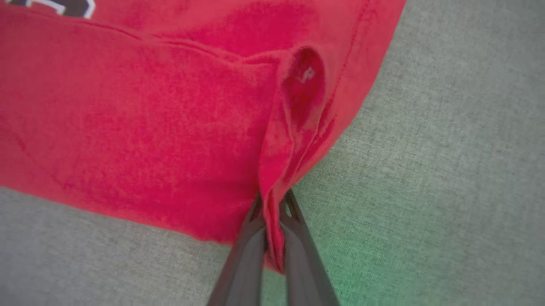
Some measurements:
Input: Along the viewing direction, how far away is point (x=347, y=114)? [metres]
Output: 0.091
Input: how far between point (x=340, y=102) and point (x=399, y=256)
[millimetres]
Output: 78
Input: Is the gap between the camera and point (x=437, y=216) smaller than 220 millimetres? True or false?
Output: True.
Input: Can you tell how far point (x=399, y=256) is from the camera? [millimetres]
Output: 97
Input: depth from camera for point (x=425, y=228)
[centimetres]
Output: 9.7
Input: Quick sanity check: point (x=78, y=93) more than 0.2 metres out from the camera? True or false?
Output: False.
